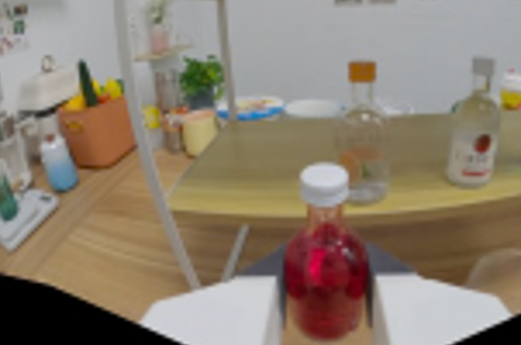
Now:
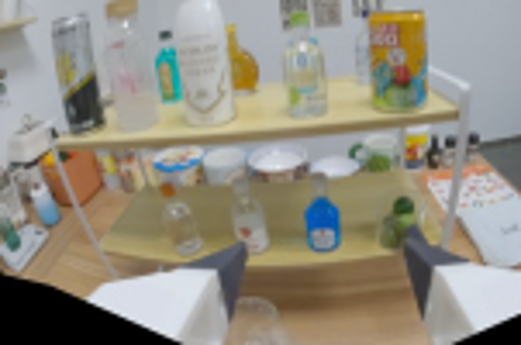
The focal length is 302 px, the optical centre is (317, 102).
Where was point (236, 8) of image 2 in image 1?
out of view
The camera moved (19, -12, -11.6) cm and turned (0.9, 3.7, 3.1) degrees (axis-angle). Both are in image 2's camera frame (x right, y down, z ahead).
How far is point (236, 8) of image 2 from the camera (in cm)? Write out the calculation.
In image 1: out of view, so can't triangulate
Depth ~ 197.3 cm
